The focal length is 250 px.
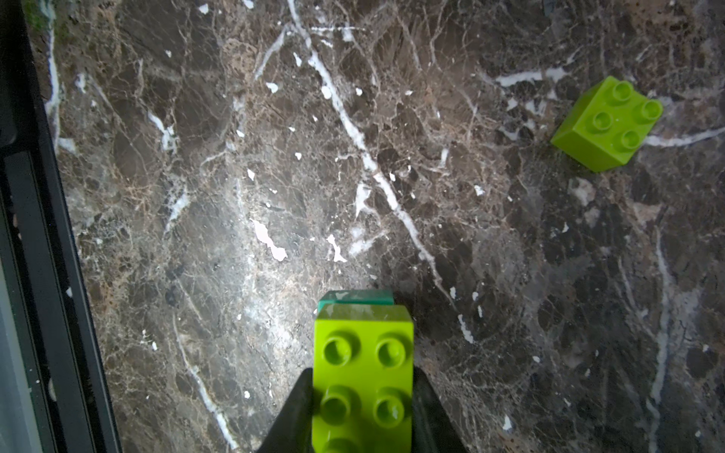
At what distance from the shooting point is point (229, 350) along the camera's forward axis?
0.555ft

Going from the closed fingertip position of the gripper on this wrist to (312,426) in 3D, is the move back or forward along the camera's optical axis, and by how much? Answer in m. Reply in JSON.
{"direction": "back", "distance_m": 0.018}

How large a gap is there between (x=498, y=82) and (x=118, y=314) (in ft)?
0.94

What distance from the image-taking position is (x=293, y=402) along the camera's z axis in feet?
0.24

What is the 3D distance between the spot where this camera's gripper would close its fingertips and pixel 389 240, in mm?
81

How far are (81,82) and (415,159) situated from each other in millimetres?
236

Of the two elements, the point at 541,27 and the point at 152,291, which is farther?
the point at 152,291

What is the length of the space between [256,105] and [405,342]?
0.16 m

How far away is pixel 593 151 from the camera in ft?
0.44

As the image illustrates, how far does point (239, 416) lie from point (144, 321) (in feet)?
0.29

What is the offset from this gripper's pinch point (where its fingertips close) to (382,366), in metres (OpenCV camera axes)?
(0.006, -0.014, -0.021)

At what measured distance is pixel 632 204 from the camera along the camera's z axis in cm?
14.7

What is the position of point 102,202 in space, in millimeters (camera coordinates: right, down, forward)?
(-179, -20, 177)

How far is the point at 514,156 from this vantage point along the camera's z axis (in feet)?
0.50

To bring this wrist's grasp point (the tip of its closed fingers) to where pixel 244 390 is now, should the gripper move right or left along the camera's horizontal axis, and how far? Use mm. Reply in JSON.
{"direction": "left", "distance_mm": 77}

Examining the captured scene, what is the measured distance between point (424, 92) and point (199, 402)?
240 mm

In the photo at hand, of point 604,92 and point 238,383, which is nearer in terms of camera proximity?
point 604,92

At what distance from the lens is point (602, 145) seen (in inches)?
5.14

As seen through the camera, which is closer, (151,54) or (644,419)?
(644,419)

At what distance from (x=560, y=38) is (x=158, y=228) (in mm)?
278

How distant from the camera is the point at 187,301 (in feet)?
0.56

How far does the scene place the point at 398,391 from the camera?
0.250ft

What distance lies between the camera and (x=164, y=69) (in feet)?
0.56

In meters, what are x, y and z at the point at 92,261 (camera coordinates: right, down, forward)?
(-0.187, 0.018, 0.178)

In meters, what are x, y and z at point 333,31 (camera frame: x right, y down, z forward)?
(-0.016, -0.119, 0.162)
